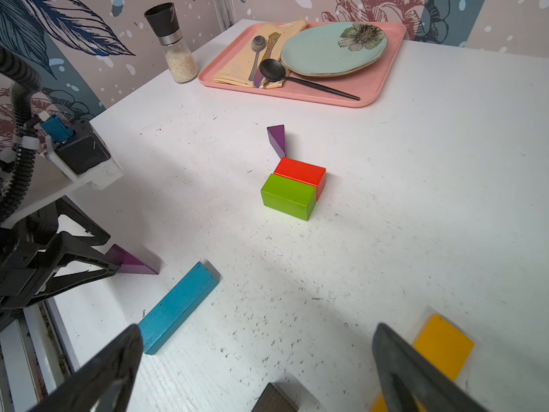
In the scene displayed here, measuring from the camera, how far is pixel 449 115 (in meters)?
0.347

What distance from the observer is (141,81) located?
2.043 feet

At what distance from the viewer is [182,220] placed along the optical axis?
1.016 feet

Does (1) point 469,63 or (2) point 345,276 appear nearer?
(2) point 345,276

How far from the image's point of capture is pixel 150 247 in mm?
292

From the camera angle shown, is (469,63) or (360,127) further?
(469,63)

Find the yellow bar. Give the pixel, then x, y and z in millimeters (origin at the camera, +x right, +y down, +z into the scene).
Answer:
(443,347), at (130, 102, 190)

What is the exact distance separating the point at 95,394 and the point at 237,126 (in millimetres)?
388

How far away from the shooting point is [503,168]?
0.289 m

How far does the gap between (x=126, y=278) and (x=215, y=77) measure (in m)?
0.384

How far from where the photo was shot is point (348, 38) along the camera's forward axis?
1.606 feet

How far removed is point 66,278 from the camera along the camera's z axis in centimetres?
21.2

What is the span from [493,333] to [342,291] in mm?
118

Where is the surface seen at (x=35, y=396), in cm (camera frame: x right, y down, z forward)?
(-23.9, 17.8, 21.5)

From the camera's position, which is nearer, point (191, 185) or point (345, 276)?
point (345, 276)

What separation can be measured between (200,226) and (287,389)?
0.190m

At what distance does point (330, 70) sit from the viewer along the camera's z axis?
434 mm

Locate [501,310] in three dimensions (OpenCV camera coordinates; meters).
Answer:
(0.192, 0.083, 0.213)
